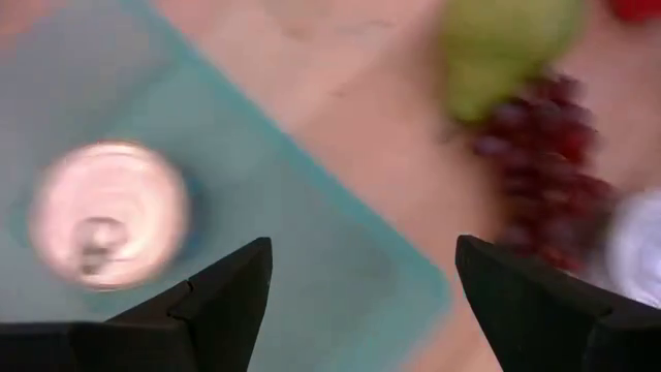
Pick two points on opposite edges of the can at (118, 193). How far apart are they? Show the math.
Physical span: about 8.2 cm
Edges: (85, 285), (137, 144)
Span in the image = sqrt((137 - 85)^2 + (285 - 144)^2) = 150 px
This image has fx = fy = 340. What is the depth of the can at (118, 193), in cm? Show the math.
Distance from the camera = focal length * physical span / span in the image = 340 * 8.2 / 150 = 18.6 cm
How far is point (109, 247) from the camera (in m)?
0.180
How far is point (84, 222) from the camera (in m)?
0.180
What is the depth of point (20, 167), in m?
0.228
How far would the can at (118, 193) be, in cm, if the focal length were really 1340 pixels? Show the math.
Distance from the camera = focal length * physical span / span in the image = 1340 * 8.2 / 150 = 73.3 cm
